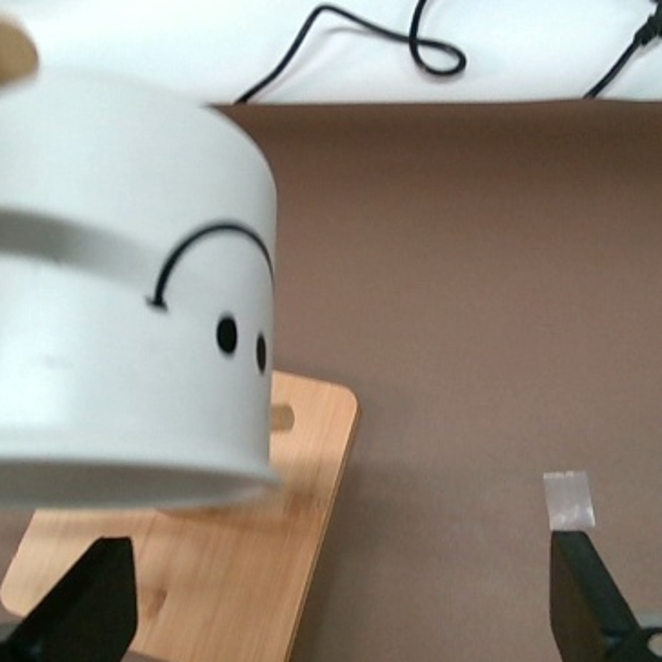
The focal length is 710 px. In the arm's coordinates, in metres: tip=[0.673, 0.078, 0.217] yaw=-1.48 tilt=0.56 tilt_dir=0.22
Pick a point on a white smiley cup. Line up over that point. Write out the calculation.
White smiley cup: pixel (68, 317)
Going straight down, the gripper lands at: (410, 599)
Offset right in the picture ≈ -0.044 m
Offset up in the picture ≈ 0.035 m
Picture right, in the arm's axes = (cos(yaw), sin(yaw)) = (cos(-1.48), sin(-1.48)) = (0.091, -0.996)
Picture up, in the arm's axes = (-sin(yaw), cos(yaw)) = (0.996, 0.091)
Move = offset right · picture right + offset up · picture up = -0.044 · (0.091, -0.996) + 0.035 · (0.996, 0.091) = (0.031, 0.047) m
Target = tip + move = (0.673, 0.078) + (0.031, 0.047) = (0.704, 0.125) m
Length of the move = √(0.031² + 0.047²) = 0.056 m
Lined up to begin with (within 0.02 m)? 0.056 ≥ 0.02, so no
